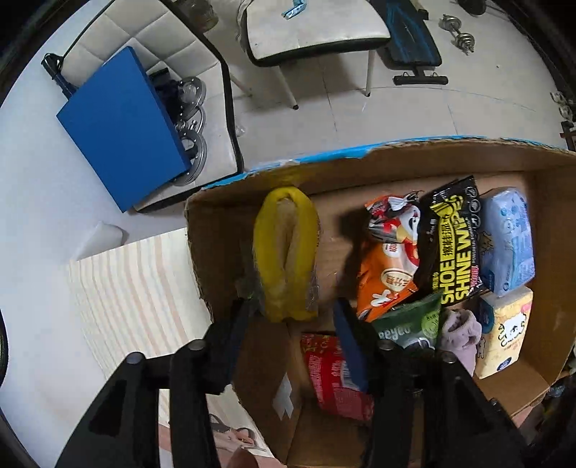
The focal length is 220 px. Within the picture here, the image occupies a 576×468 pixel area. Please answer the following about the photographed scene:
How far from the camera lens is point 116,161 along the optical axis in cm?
46.8

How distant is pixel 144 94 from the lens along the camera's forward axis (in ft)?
1.246

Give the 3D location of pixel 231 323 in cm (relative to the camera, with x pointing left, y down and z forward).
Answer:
(2.6, 3.6, 9.5)

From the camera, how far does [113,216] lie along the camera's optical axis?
1.820 feet

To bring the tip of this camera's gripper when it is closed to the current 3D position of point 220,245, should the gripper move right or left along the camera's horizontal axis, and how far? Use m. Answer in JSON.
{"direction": "left", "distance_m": 0.041}

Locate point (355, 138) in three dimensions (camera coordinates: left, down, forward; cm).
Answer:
(-29.2, -46.3, 85.8)

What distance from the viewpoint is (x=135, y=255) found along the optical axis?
0.270 meters

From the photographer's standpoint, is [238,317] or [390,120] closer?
[238,317]

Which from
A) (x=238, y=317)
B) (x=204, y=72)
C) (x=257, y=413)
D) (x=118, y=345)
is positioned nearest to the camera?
(x=238, y=317)

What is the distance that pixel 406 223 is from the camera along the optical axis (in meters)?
0.135

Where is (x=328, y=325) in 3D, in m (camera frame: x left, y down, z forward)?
(-0.040, 0.082, 0.212)

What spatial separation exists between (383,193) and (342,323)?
127mm

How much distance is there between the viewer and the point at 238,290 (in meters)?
0.142

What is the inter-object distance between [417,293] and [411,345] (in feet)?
0.157

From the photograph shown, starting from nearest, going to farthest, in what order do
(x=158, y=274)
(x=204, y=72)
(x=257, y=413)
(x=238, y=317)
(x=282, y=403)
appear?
(x=238, y=317) → (x=257, y=413) → (x=282, y=403) → (x=158, y=274) → (x=204, y=72)

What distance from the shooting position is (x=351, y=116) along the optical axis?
2.750ft

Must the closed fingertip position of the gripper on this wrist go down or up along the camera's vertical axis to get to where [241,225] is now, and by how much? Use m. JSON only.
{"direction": "up", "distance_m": 0.048}

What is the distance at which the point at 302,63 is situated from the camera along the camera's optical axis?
2.691 ft

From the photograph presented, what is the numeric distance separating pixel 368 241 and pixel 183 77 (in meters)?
0.749

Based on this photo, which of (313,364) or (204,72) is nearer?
(313,364)

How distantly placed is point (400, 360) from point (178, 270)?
0.262 m

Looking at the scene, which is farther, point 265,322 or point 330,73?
point 330,73

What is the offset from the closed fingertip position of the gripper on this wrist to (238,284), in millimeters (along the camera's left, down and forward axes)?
(33, -8, 12)

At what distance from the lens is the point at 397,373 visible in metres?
0.059

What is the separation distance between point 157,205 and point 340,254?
0.678 metres

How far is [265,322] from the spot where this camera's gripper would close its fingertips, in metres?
0.059

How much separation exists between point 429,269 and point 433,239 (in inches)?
1.13
